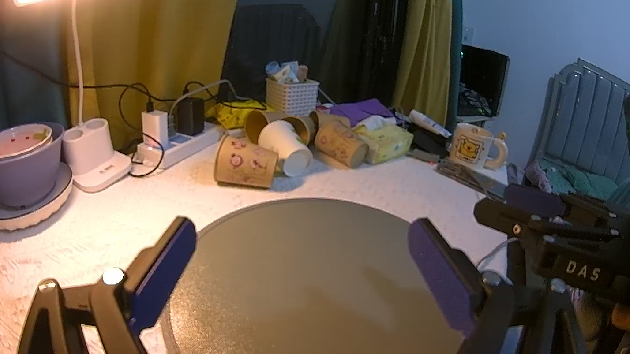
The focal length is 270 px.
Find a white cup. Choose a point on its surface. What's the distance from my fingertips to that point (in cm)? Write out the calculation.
Where the fingertips would meet: at (299, 217), depth ~ 13.1 cm
White cup: at (286, 147), depth ~ 42.3 cm
Forward = object depth - fingertip depth = 42.3 - 13.1 = 29.2 cm
Right of the fingertips ~ -1.9 cm
Down from the fingertips ~ -3.4 cm
Straight-line distance = sqrt(forward**2 + right**2 + down**2) = sqrt(29.2**2 + (-1.9)**2 + (-3.4)**2) = 29.5 cm
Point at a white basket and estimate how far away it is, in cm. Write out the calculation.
Pixel: (292, 94)
Edge pixels: (266, 97), (316, 97)
Size in pixels = 316 - 266 = 50 px
Real size ~ 12.0 cm
Depth = focal length * real size / size in pixels = 270 * 12.0 / 50 = 64.8 cm
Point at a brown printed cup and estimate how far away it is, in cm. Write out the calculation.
Pixel: (245, 162)
Edge pixels: (216, 157), (275, 168)
Size in pixels = sqrt((275 - 216)**2 + (168 - 157)**2) = 60 px
Real size ~ 8.3 cm
Depth = focal length * real size / size in pixels = 270 * 8.3 / 60 = 37.4 cm
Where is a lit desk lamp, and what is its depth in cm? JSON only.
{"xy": [95, 166], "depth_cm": 33.3}
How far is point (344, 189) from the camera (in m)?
0.415
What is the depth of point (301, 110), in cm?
62.5
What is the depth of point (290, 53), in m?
0.901
